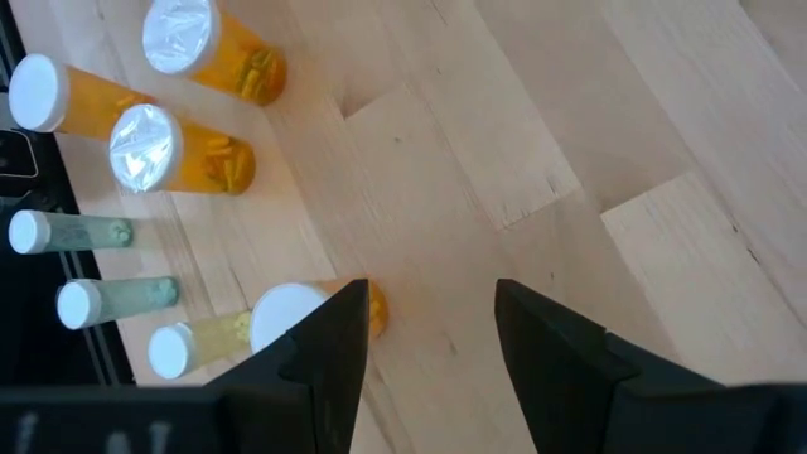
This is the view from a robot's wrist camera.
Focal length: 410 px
[request] Give the along-axis distance from the fingertip plane to the white cap at pixel (x=40, y=82).
Options: 51.2 centimetres | 15.2 centimetres | 34.1 centimetres | 22.8 centimetres
[reply] 15.2 centimetres
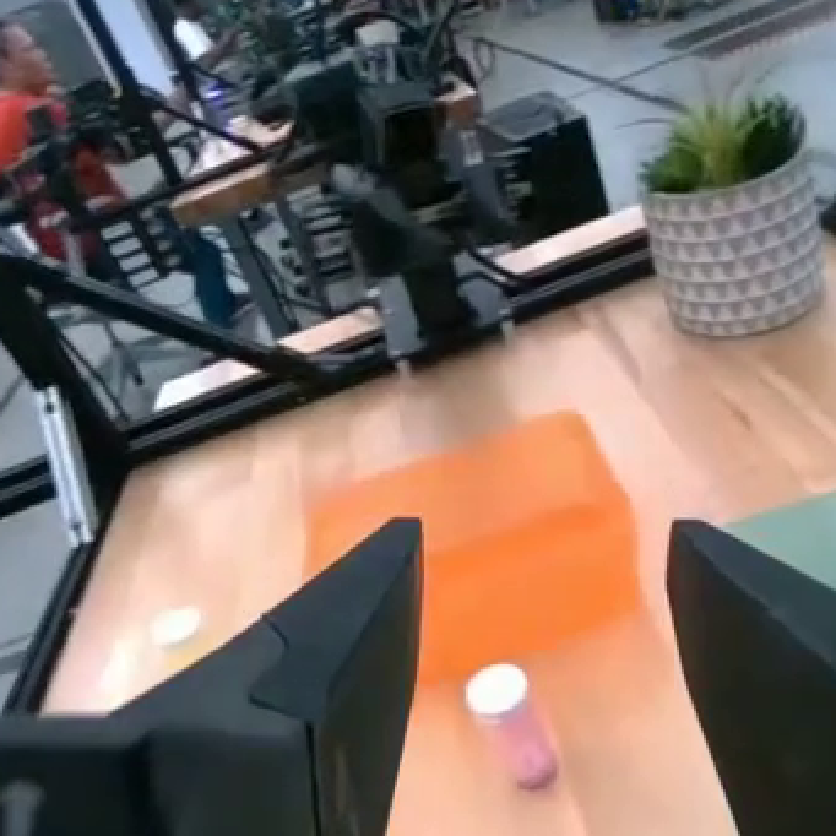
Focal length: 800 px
[request] Give the along-axis distance from the fingertip plane to the white cap at pixel (x=496, y=685).
Options: 34.2 centimetres | 11.3 centimetres | 6.5 centimetres | 19.7 centimetres
[reply] 19.7 centimetres
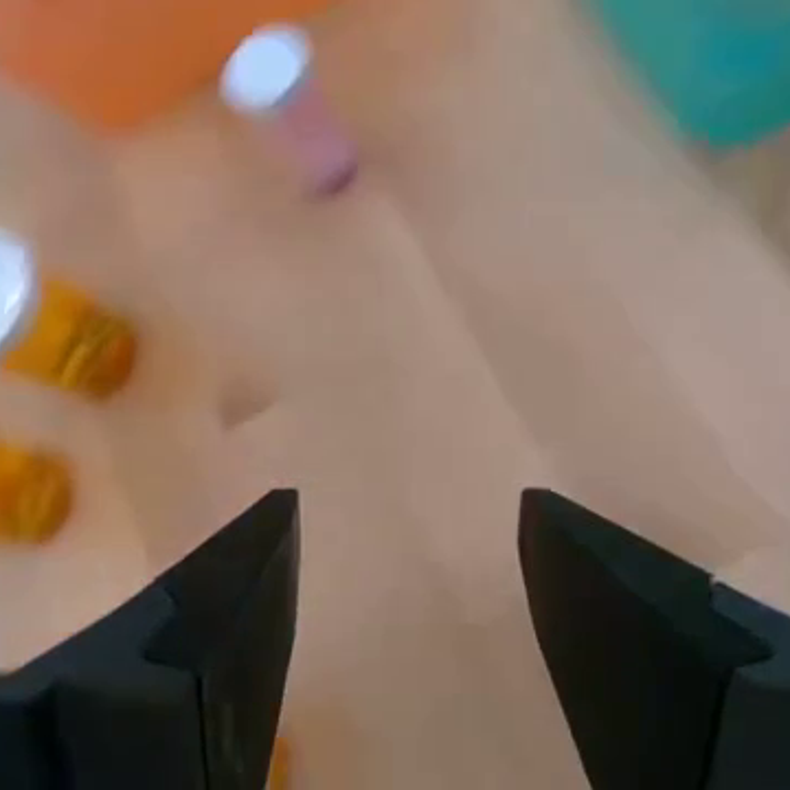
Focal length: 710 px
[request] Give the along-axis distance from the fingertip plane to the orange bin at pixel (x=110, y=58).
Options: 19.9 centimetres | 28.5 centimetres
[reply] 19.9 centimetres
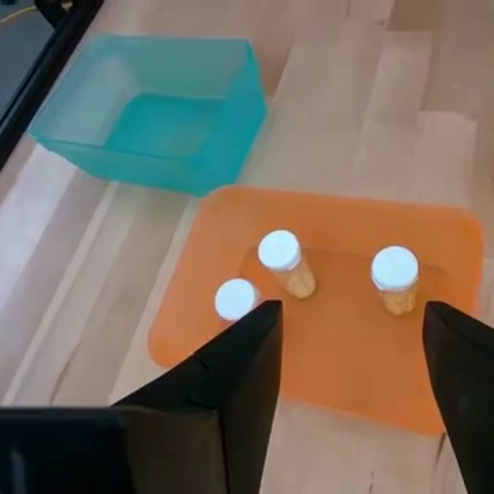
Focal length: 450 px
[request] Give the along-axis distance from the fingertip plane to the orange bin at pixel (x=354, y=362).
Options: 16.5 centimetres | 7.7 centimetres | 3.6 centimetres
[reply] 16.5 centimetres
